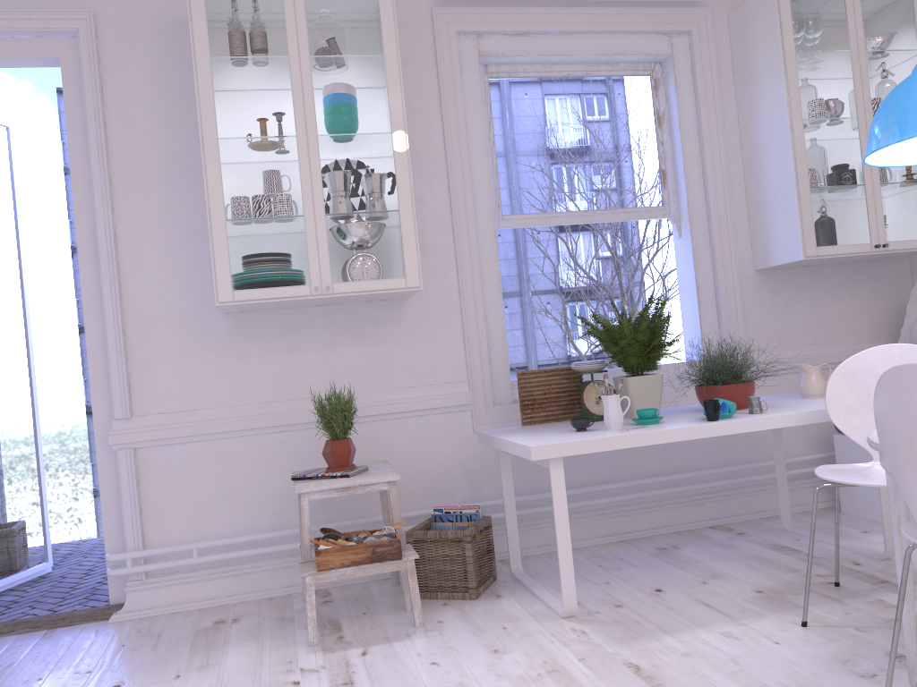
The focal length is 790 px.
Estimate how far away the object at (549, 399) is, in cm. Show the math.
Endpoints: (518, 396), (580, 396)
Actual size: about 27.1 cm
Apparent size = 580 - 518 = 62 px
Distance from the camera = focal length * actual size / apparent size = 790 * 27.1 / 62 = 345.3 cm
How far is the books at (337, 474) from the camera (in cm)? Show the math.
Endpoints: (291, 474), (367, 470)
Actual size: about 29.7 cm
Apparent size = sqrt((367 - 291)^2 + (474 - 470)^2) = 76 px
Distance from the camera = focal length * actual size / apparent size = 790 * 29.7 / 76 = 308.7 cm
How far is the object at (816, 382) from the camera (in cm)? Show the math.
Endpoints: (795, 366), (830, 366)
Actual size: about 15.5 cm
Apparent size = 830 - 795 = 35 px
Distance from the camera = focal length * actual size / apparent size = 790 * 15.5 / 35 = 349.9 cm
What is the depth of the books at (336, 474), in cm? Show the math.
Endpoints: (291, 474), (367, 470)
Actual size: about 29.5 cm
Apparent size = sqrt((367 - 291)^2 + (474 - 470)^2) = 76 px
Distance from the camera = focal length * actual size / apparent size = 790 * 29.5 / 76 = 306.6 cm
